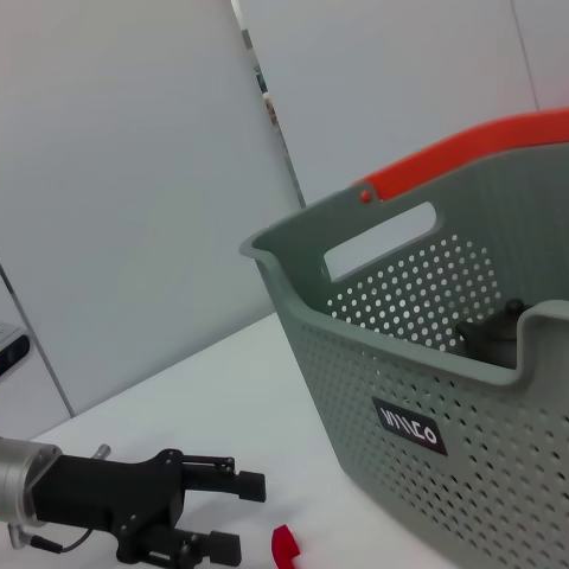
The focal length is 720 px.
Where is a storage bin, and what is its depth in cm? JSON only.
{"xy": [478, 392], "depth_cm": 31.7}
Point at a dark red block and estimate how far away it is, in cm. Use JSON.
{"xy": [287, 547], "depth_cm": 48.1}
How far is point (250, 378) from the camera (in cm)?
77.5
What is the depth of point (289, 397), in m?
0.700
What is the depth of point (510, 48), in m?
0.567
